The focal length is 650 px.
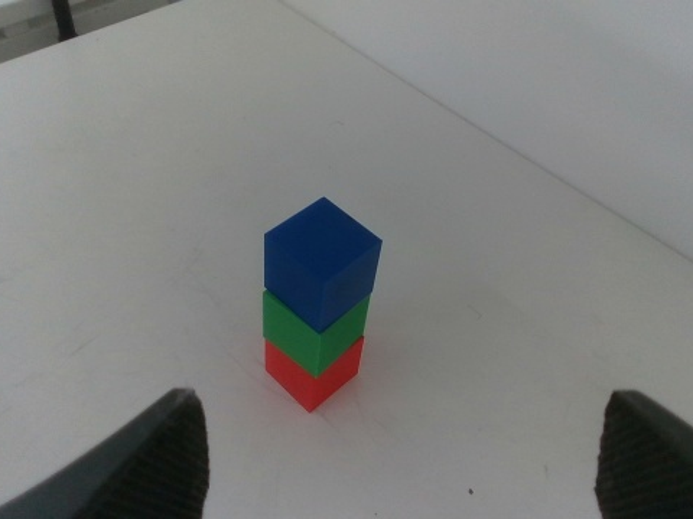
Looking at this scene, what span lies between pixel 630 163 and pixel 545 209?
9.0cm

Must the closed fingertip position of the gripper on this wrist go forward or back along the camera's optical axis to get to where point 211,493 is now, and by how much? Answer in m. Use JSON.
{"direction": "forward", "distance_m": 0.317}

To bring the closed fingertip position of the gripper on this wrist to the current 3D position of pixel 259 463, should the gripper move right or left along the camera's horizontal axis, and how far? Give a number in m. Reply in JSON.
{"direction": "left", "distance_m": 0.071}

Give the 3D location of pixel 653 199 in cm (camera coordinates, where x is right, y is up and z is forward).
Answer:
(29.6, 5.8, 62.1)

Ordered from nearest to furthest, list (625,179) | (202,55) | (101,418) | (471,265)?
(101,418)
(471,265)
(625,179)
(202,55)

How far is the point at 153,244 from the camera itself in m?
0.559

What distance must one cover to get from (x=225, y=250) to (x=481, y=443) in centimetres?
26.1

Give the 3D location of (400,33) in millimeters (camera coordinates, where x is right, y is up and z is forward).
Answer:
(61, 253, 731)

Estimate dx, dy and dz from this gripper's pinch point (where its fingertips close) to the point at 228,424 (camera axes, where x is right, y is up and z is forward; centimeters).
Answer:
(-9.4, -8.5, 34.8)

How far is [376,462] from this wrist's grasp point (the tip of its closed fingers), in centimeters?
35.9

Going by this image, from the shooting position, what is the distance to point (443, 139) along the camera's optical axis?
684mm

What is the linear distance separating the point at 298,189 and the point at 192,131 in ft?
0.407

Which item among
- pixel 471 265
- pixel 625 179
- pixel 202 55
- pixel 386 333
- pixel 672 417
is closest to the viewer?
pixel 672 417

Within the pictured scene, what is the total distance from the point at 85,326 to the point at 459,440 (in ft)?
0.961

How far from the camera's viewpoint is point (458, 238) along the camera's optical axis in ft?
1.954

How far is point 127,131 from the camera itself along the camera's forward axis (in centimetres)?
63.5

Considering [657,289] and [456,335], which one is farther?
[657,289]

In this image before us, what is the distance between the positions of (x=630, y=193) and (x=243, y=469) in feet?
1.469

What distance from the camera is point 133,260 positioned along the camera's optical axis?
1.793 feet

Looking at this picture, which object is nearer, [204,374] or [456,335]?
[204,374]

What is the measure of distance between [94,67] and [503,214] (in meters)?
0.446

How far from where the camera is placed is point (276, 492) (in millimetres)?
440

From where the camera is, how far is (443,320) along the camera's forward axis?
0.541 m

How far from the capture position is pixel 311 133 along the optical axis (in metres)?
0.659

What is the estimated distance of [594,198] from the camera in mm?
664

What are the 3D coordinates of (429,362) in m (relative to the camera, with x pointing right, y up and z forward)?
(0.066, -0.082, 0.516)
